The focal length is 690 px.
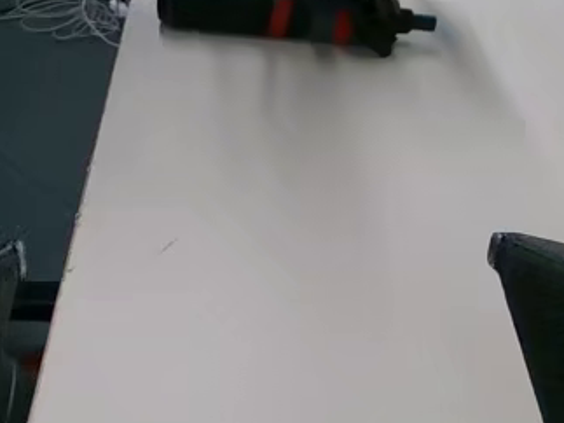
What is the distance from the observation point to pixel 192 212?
1.051 feet

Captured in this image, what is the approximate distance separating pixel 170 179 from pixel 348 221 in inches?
3.46

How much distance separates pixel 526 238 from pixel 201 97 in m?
0.295

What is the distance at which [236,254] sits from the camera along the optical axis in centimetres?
30.6

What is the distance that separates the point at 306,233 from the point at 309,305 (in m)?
0.040

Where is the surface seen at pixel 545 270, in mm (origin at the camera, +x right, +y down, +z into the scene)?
(34, 8, 94)

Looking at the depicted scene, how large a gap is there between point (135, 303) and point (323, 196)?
0.355 feet

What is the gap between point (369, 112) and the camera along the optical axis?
386 mm

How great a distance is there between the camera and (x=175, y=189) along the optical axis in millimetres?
329

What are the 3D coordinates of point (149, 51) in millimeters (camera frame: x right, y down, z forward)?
(-80, -95, 401)

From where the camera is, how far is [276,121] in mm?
372

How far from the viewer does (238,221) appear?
321 mm

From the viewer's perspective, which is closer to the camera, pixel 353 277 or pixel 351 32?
pixel 353 277

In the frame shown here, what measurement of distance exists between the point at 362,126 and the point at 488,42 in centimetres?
12.5

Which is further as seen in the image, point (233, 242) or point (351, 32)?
point (351, 32)

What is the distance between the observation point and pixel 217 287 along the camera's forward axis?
293 millimetres

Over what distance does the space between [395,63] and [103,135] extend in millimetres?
180

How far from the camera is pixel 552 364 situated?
0.093 meters

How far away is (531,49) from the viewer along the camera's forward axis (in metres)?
0.448

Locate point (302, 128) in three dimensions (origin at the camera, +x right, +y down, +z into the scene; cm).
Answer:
(1.0, -4.4, 37.0)
